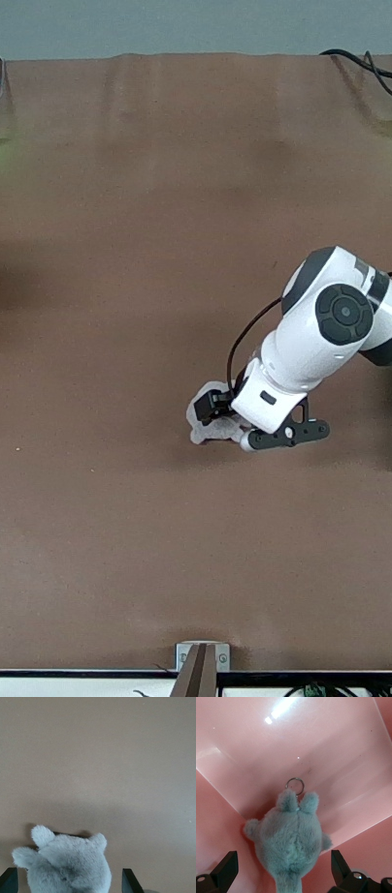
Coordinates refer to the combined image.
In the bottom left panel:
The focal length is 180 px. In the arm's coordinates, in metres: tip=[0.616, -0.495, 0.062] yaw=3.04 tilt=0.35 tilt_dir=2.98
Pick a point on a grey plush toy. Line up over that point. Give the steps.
Grey plush toy: pixel (68, 874)
Spot straight below the gripper: (67, 875)
Gap right in the image: about 0.001 m
Gap up in the image: about 0.001 m
Image right, in the arm's axes = (cos(yaw), sin(yaw)) = (cos(3.04), sin(3.04)) = (-0.995, 0.101)
Image up, in the arm's axes = (-sin(yaw), cos(yaw)) = (-0.101, -0.995)
Move = gap right * image right + gap up * image up = 0.001 * (-0.995, 0.101) + 0.001 * (-0.101, -0.995) = (-0.001, -0.001) m
New position = tip + move = (0.616, -0.495) + (-0.001, -0.001) = (0.615, -0.496) m
Length of the move = sqrt((-0.001)^2 + (-0.001)^2) = 0.001 m
Lined up before moving (within 0.02 m)? 0.001 < 0.02, so yes
